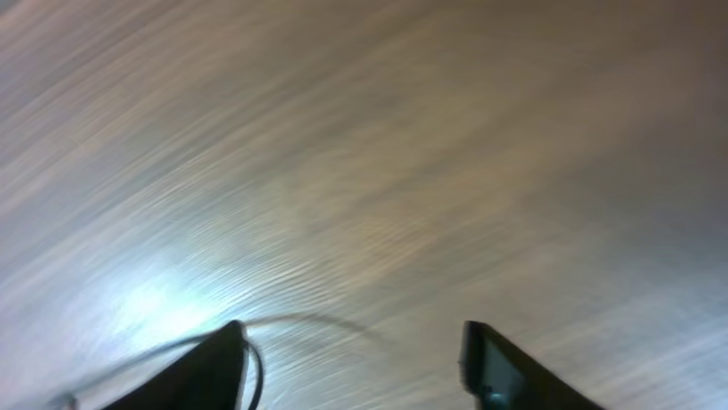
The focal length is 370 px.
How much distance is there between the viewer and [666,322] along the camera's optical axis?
0.211 metres

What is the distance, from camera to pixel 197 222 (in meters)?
0.284

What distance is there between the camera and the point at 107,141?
1.016ft

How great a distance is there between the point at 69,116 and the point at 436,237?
1.083 feet

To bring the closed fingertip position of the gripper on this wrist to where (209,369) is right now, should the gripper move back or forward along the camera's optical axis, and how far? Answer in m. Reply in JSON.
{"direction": "back", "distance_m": 0.023}

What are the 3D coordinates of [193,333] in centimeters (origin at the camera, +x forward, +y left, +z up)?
(27.6, 12.5, -9.7)

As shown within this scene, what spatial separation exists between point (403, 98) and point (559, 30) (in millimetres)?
109

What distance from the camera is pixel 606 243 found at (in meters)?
0.221

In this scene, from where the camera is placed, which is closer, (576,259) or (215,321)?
(576,259)

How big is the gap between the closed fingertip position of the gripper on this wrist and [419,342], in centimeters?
16.0

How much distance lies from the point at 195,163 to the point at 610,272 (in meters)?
0.297

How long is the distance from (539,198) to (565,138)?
42mm

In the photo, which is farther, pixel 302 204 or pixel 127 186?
pixel 127 186

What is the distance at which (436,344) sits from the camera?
0.780 ft

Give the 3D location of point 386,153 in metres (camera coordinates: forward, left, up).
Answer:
(0.256, -0.018, 0.035)

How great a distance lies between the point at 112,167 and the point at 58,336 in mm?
146

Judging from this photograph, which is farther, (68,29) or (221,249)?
(68,29)

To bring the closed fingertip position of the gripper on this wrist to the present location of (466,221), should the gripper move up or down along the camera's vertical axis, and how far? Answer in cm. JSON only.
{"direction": "up", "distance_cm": 2.4}

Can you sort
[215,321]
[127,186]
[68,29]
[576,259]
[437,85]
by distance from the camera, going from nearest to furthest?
[576,259] < [437,85] < [215,321] < [127,186] < [68,29]

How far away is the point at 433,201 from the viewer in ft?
0.808

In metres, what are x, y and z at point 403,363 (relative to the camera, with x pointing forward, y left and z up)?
(0.241, -0.028, -0.104)

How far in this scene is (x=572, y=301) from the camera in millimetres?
223

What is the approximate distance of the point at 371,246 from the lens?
253 millimetres

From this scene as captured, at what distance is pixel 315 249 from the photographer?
261 mm

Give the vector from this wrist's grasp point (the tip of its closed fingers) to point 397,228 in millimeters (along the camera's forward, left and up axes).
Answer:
(155, -25, 19)

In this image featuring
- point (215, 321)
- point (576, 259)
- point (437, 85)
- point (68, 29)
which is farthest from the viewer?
point (68, 29)
